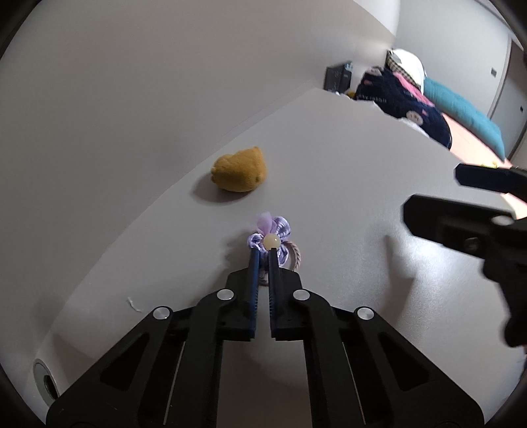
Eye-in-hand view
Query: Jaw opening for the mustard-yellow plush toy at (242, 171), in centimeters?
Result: 3.3 centimeters.
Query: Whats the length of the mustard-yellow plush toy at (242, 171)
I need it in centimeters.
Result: 4.7 centimeters.
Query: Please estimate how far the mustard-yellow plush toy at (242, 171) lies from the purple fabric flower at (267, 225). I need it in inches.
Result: 2.1 inches.
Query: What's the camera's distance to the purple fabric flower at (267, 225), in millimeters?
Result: 132 millimeters.
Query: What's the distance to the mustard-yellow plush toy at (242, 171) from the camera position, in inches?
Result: 6.3 inches.
